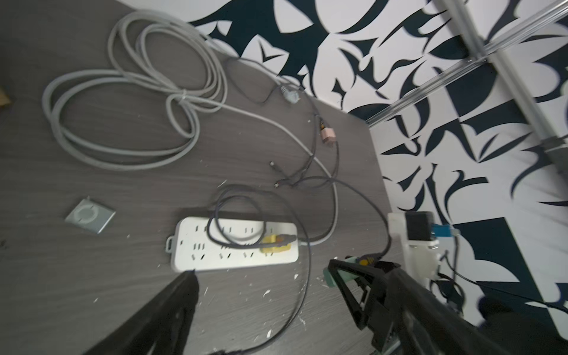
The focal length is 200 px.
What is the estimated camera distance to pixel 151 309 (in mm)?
68

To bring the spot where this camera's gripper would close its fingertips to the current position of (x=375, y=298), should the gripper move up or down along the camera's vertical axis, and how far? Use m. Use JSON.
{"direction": "down", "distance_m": 0.083}

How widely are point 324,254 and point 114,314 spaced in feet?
1.325

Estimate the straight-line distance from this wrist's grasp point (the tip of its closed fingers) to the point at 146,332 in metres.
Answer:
0.056

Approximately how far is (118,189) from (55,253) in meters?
0.091

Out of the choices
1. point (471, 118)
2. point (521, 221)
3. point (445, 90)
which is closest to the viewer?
point (521, 221)

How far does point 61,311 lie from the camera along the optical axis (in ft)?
0.741

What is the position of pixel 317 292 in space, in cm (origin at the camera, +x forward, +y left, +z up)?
(45.1, -6.4, -25.9)

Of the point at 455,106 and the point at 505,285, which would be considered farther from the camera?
the point at 455,106

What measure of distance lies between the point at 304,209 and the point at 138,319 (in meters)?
0.460

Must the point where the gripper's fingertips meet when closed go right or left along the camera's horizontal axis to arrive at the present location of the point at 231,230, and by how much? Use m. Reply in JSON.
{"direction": "left", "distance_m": 0.102}

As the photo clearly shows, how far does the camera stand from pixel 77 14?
33.6 cm

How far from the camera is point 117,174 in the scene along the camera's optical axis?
29.8cm

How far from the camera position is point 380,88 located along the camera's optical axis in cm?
78.4

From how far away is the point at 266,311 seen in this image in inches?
14.44

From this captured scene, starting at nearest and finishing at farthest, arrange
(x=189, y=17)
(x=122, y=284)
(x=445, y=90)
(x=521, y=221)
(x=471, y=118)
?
1. (x=122, y=284)
2. (x=189, y=17)
3. (x=521, y=221)
4. (x=471, y=118)
5. (x=445, y=90)

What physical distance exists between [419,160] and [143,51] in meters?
0.918

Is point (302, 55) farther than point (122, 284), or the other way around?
point (302, 55)

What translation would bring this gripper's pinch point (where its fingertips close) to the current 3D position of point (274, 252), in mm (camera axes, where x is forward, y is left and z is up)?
(284, 28, -96)

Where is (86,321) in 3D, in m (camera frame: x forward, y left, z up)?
(0.234, 0.240, -0.167)

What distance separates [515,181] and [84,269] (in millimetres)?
984

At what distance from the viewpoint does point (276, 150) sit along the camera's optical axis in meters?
0.522

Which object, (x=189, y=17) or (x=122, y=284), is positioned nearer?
(x=122, y=284)

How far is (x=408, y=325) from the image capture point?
8.2 cm

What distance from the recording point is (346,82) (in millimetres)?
725

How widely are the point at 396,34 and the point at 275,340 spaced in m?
0.779

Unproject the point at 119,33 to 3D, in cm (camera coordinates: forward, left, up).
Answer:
(36.5, 31.5, 23.7)
